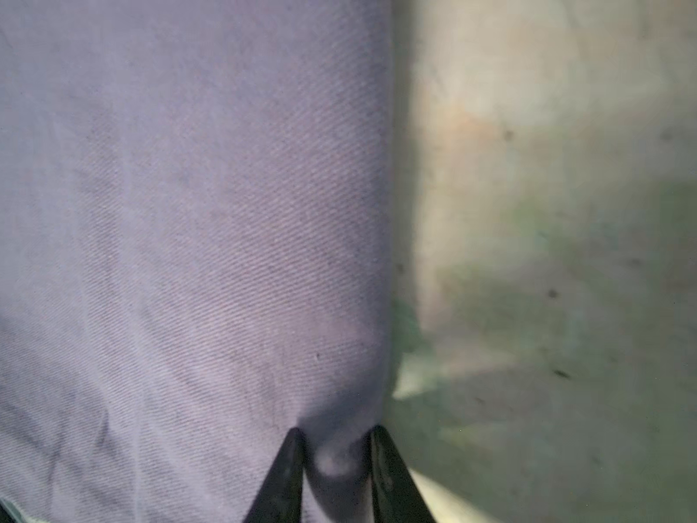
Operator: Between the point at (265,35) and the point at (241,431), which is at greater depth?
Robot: The point at (241,431).
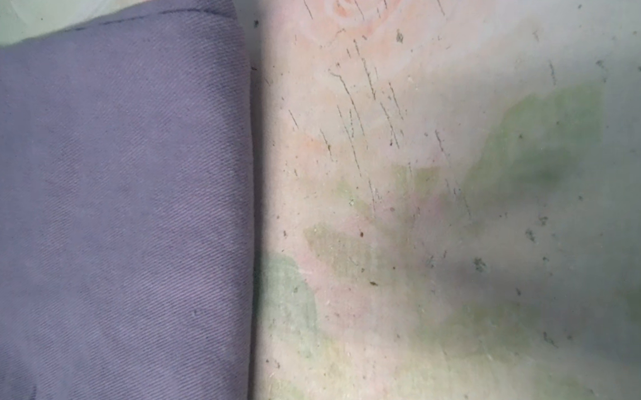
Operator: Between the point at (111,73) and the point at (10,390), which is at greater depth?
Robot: The point at (10,390).
